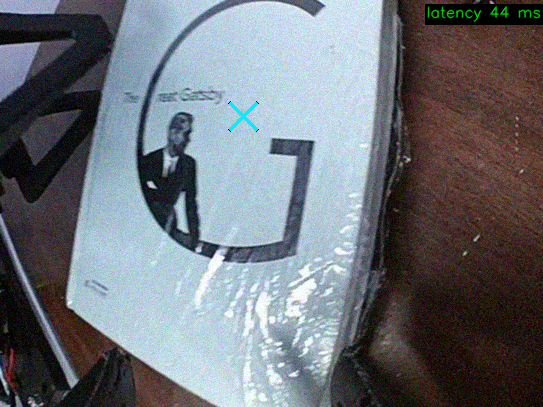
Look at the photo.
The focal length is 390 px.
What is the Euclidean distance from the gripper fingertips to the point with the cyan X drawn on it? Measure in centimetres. 8.6 cm
